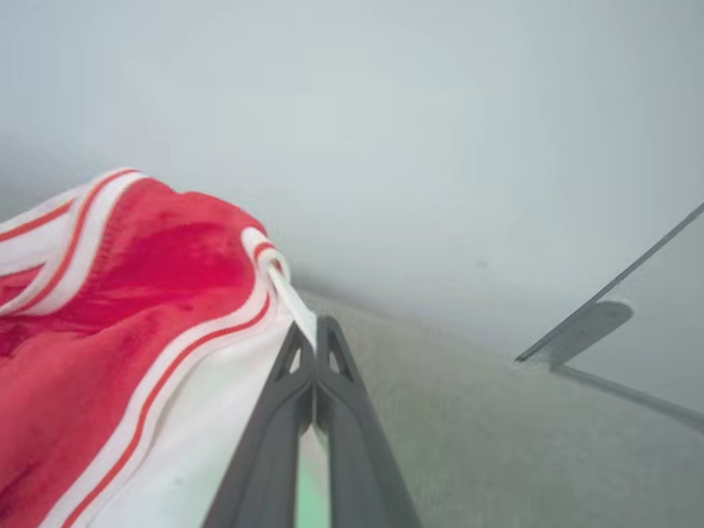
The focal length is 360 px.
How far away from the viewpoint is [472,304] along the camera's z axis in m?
0.38

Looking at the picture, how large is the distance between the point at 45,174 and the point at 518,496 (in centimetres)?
49.5

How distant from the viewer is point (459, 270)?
0.34 metres

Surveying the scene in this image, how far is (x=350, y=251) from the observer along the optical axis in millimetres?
352

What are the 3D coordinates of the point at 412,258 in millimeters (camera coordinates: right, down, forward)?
(55, -5, 343)

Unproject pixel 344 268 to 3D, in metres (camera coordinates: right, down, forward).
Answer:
(-0.008, 0.004, 0.370)

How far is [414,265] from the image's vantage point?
35.1cm

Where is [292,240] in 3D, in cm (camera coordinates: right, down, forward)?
(-5.9, -2.3, 35.5)

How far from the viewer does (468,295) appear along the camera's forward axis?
36.9 centimetres

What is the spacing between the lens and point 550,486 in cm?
22.1

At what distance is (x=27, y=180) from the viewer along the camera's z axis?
0.35 m

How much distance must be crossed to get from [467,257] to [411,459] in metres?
0.18

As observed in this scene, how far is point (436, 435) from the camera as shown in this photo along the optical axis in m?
0.23

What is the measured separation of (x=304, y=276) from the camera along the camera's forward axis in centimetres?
39.4
